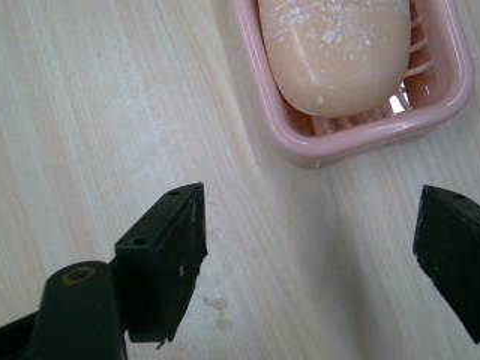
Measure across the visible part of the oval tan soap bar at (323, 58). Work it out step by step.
Physical size ≈ 5.2 cm
Endpoints: (269, 58), (407, 58)
Size in the image = 407 - 269 = 138 px
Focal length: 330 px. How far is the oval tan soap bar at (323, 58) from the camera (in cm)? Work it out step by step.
Distance = focal length · physical size / size in the image = 330 · 5.2 / 138 = 12.4 cm
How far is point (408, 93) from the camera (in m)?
0.143
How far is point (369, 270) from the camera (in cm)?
15.6
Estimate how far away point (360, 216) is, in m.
0.158
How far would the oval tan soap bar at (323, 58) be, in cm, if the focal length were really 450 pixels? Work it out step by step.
Distance = focal length · physical size / size in the image = 450 · 5.2 / 138 = 17.0 cm
